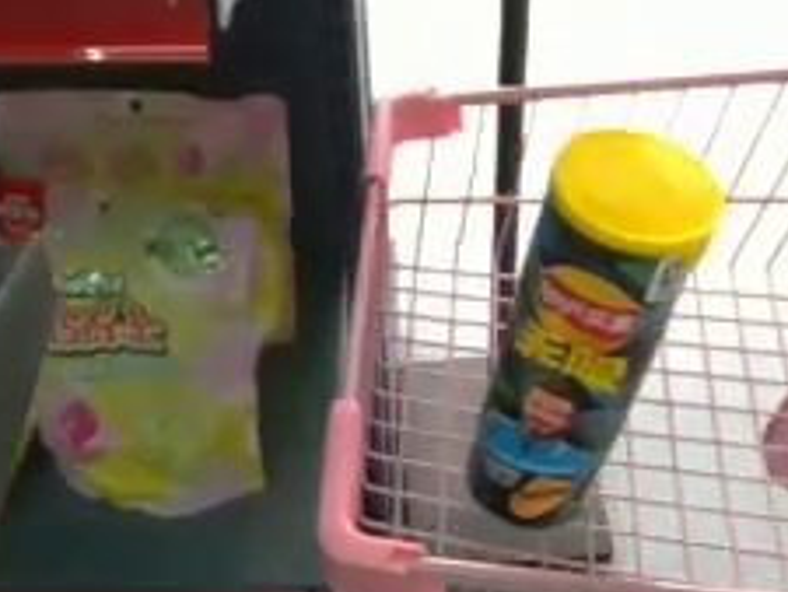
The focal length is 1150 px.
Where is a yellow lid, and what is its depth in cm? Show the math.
Location: (632, 180)
Endpoints: (556, 173), (719, 213)
Size in pixels = sqrt((719 - 556)**2 + (213 - 173)**2) = 168 px
Actual size ~ 6.4 cm
Distance = focal length * actual size / size in pixels = 1150 * 6.4 / 168 = 43.8 cm
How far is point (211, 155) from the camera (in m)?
0.67
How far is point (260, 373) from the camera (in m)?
0.75
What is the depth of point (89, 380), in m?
0.64
